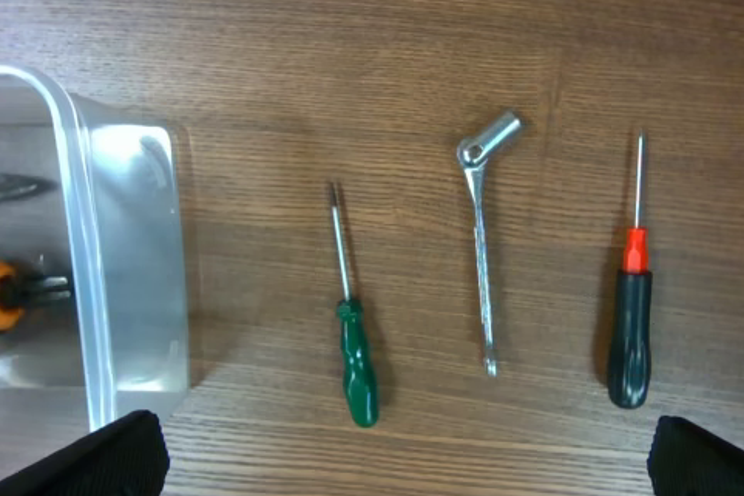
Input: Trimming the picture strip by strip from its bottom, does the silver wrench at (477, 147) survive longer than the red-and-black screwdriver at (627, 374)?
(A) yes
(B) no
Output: A
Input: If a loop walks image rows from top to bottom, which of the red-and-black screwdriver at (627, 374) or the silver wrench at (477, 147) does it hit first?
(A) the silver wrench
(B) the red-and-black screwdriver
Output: A
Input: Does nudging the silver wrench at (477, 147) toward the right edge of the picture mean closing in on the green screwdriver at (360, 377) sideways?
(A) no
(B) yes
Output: A
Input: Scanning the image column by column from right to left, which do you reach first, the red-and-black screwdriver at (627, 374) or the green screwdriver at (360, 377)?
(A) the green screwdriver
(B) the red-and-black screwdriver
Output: B
